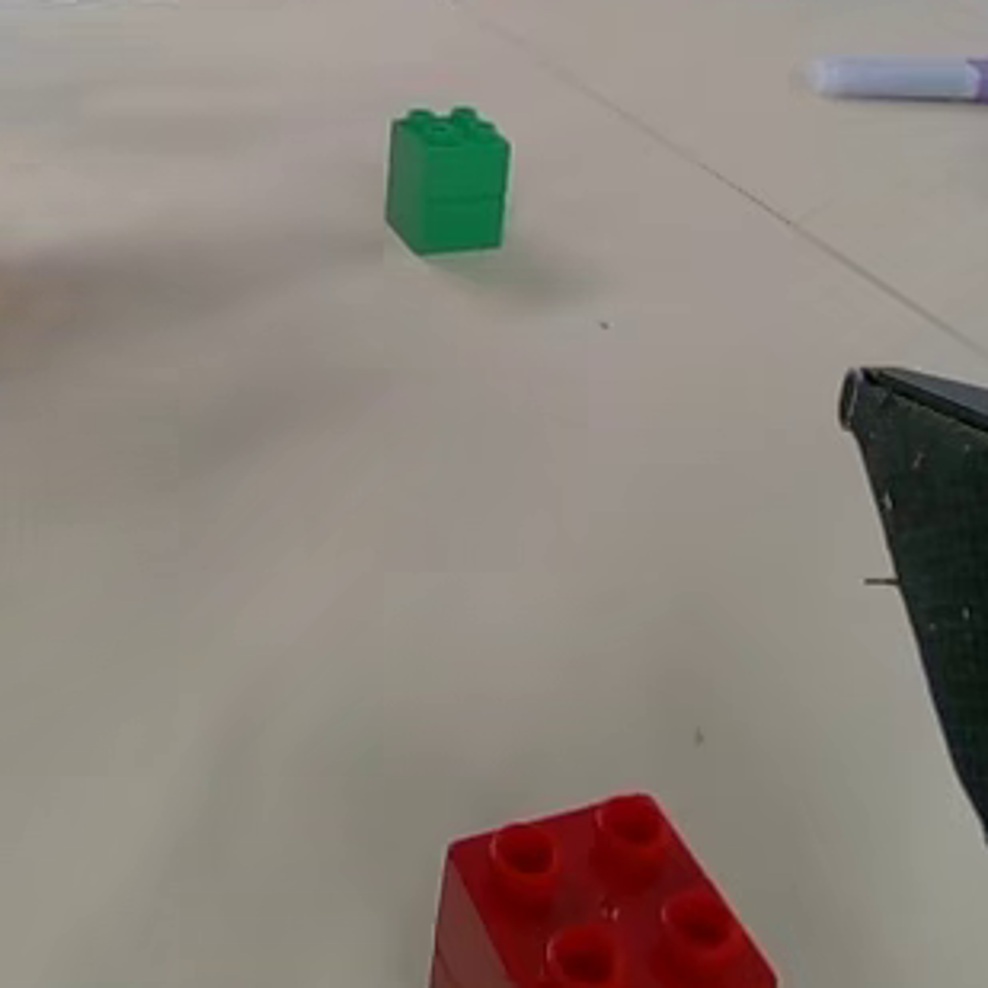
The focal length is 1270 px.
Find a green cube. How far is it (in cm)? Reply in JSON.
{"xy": [452, 158], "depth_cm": 40.5}
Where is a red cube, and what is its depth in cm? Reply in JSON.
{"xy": [593, 964], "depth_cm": 15.0}
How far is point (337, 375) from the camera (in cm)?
34.1
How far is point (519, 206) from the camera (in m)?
0.457
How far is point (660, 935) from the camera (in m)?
0.153
